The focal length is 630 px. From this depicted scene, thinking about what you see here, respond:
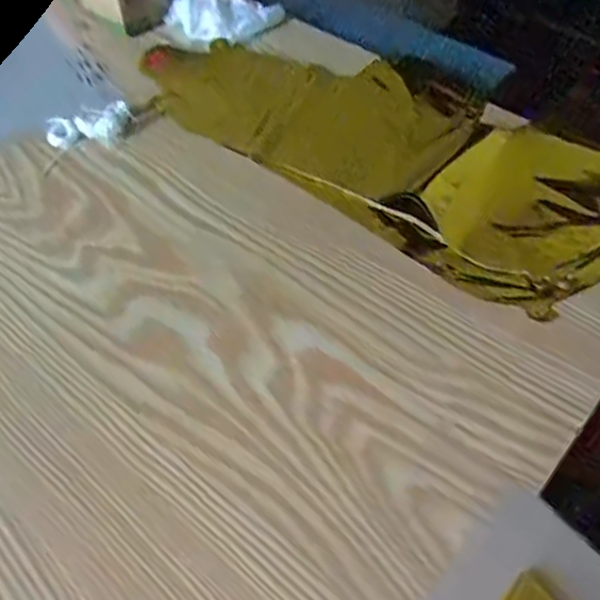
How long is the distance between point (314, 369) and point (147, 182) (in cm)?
20.4

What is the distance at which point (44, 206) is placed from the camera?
1.480 feet

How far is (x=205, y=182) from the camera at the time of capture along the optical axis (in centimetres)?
46.5

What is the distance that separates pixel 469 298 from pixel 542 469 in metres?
0.12

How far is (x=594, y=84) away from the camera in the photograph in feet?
1.54

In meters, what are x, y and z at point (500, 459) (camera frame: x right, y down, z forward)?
(0.105, 0.083, 0.328)

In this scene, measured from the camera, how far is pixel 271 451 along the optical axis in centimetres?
33.1

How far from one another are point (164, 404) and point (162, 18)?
426 millimetres

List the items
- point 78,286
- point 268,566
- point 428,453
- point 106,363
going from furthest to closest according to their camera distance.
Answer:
1. point 78,286
2. point 106,363
3. point 428,453
4. point 268,566

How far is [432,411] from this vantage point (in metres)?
0.34

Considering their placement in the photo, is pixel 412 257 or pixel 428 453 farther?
pixel 412 257

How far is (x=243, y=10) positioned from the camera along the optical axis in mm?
593

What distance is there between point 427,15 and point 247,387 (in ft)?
1.19

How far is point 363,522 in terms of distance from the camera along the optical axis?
306 millimetres

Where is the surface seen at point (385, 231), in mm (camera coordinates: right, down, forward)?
(59, -48, 436)

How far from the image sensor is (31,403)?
35.0 centimetres

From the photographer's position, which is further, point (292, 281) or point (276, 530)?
point (292, 281)

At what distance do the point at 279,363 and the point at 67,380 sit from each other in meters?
0.12

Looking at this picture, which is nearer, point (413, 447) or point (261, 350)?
point (413, 447)

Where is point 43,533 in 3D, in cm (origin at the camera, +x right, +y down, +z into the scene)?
(-12.6, 11.4, 30.7)

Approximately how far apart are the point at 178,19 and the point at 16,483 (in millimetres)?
460

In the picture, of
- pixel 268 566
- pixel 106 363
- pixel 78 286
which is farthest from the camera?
pixel 78 286

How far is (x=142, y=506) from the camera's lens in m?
0.31
